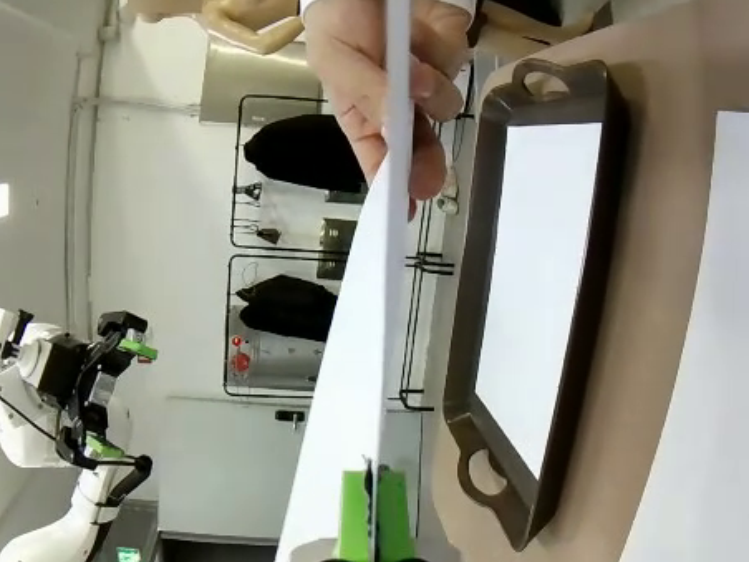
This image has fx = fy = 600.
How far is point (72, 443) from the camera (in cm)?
50.9
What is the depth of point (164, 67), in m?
3.800
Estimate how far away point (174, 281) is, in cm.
421.2
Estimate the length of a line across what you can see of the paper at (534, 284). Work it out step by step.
Actual size ≈ 29.8 cm
Edges: (513, 447), (555, 126)
Size in the image = √((555 - 513)² + (447 - 126)²) = 324 px
